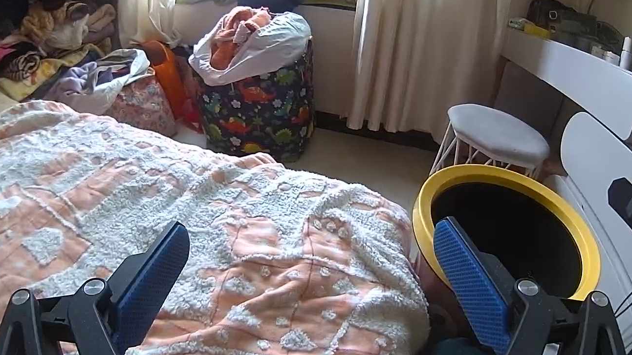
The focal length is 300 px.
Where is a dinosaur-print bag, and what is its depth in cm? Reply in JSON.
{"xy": [276, 45], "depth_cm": 106.3}
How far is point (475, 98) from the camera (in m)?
1.244
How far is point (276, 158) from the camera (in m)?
1.302
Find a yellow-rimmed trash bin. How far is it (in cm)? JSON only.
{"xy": [515, 219], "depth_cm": 38.5}
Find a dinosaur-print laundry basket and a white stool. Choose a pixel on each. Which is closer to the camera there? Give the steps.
Dinosaur-print laundry basket: pixel (263, 113), depth ≈ 117.5 cm
White stool: pixel (491, 133), depth ≈ 73.8 cm
Depths: 73.8 < 117.5
Closer to the camera: white stool
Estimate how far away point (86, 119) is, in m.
0.479
